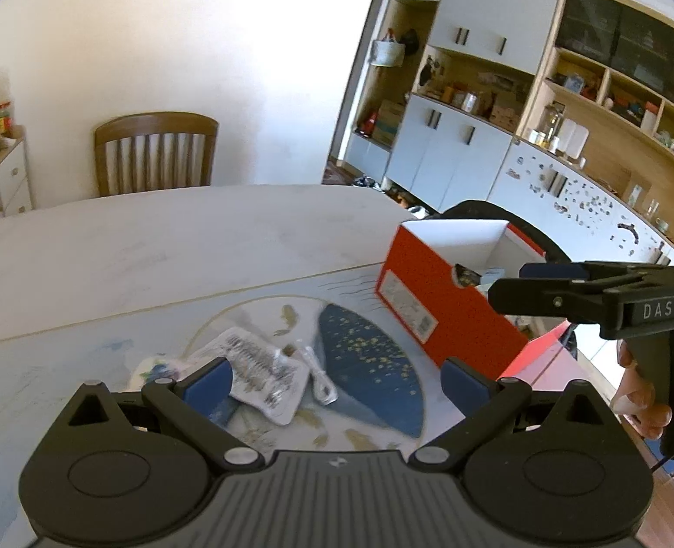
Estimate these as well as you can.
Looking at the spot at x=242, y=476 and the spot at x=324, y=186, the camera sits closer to the spot at x=242, y=476.
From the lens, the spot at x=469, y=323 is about 13 in away.
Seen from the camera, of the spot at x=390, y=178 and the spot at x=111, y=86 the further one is the spot at x=390, y=178.
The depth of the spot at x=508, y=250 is 21 in.
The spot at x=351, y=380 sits 13 in from the camera.
